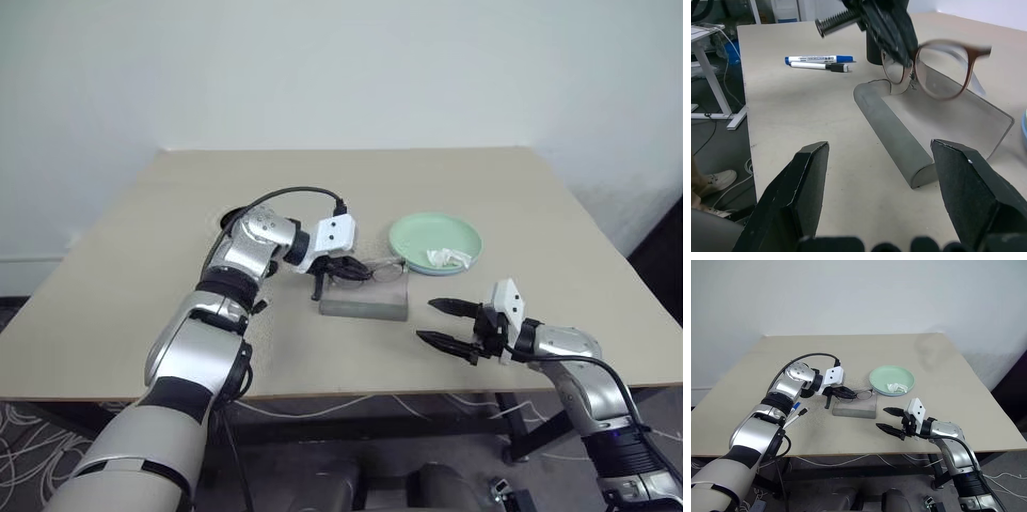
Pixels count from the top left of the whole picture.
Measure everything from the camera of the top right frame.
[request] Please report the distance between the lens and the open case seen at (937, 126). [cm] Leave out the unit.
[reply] 22.9
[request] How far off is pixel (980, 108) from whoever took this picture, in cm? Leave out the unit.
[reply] 18.4
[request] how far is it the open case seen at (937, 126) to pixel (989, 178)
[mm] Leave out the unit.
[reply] 171
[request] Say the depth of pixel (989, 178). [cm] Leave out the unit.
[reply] 6.6
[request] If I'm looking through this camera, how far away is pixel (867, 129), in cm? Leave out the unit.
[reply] 22.8
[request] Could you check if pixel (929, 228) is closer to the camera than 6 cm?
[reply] No
